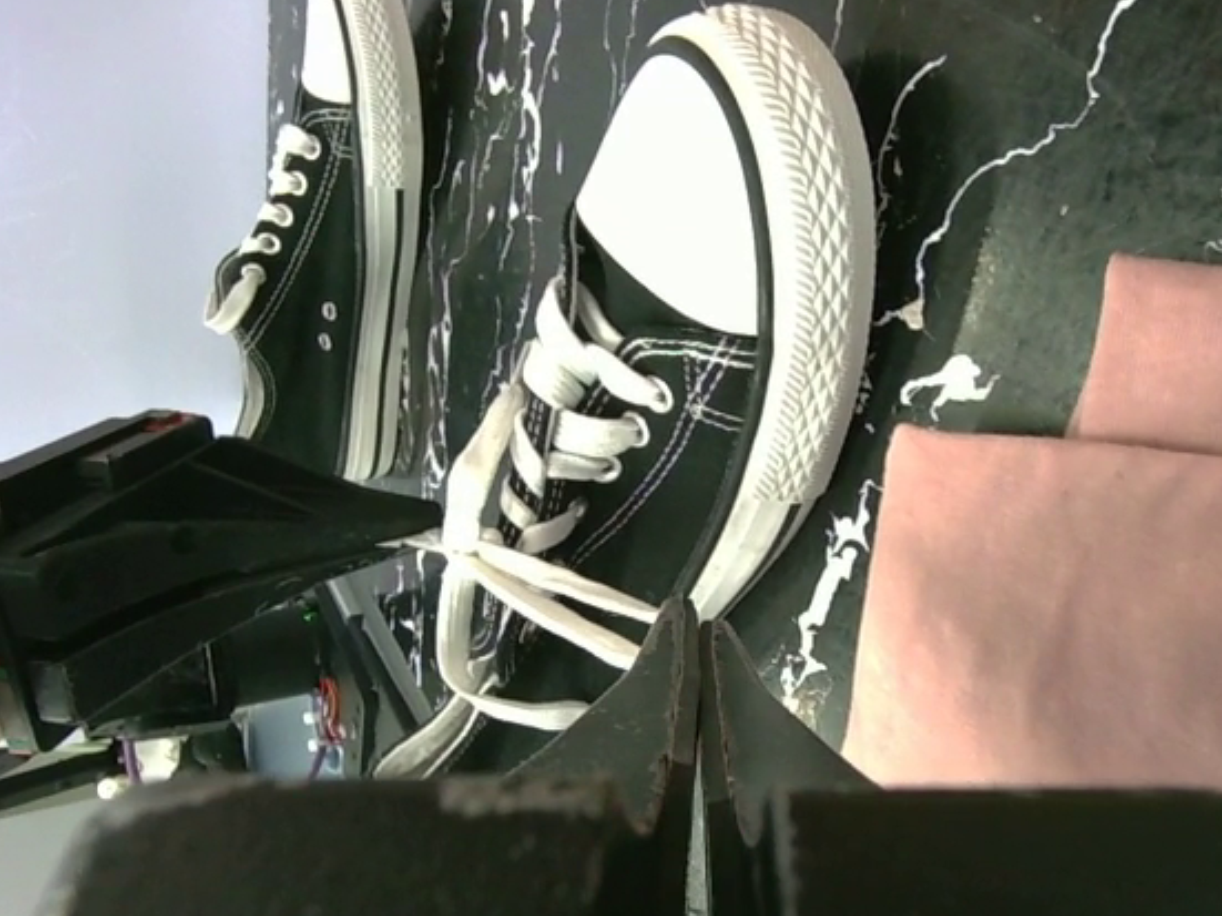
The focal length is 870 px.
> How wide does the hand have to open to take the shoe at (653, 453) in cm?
7.8
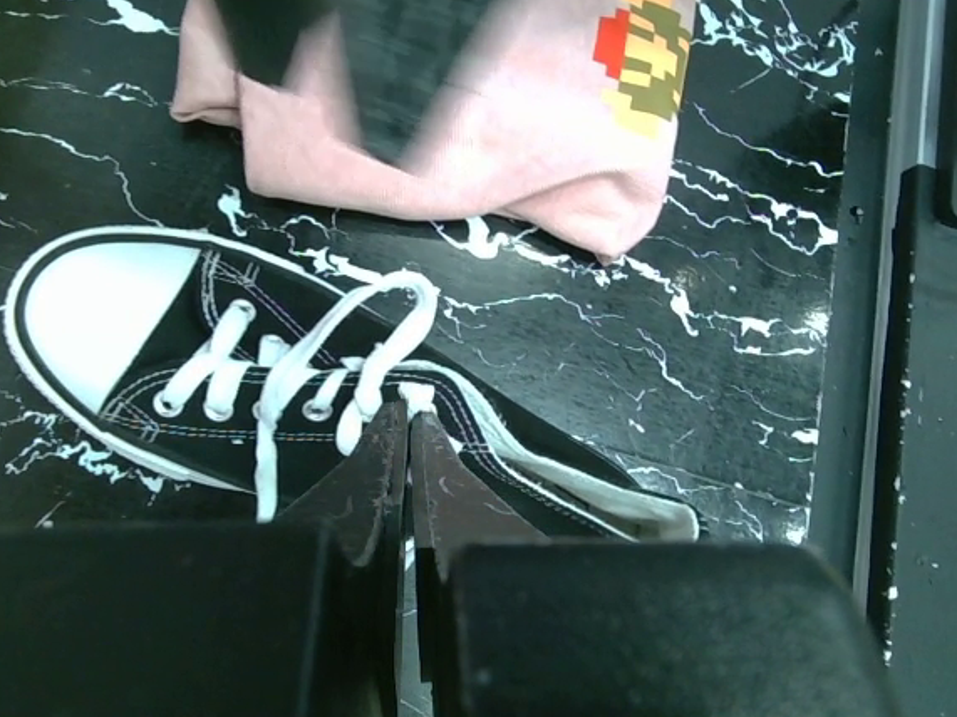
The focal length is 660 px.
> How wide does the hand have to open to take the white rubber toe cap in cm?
4.3
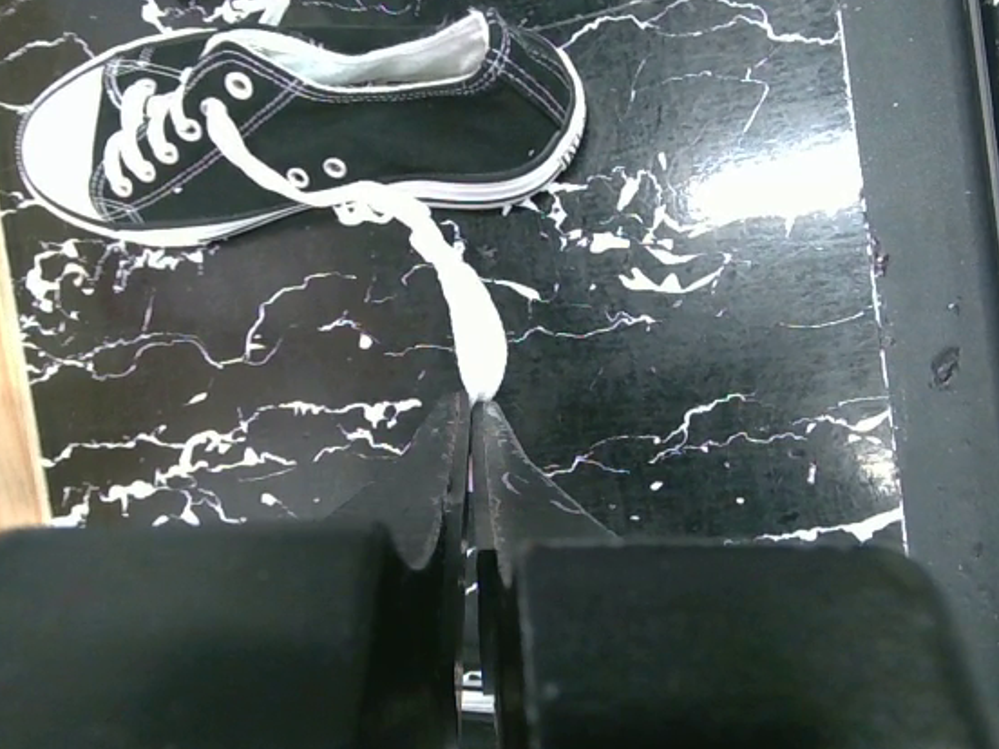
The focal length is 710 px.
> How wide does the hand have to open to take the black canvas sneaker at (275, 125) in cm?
6.3
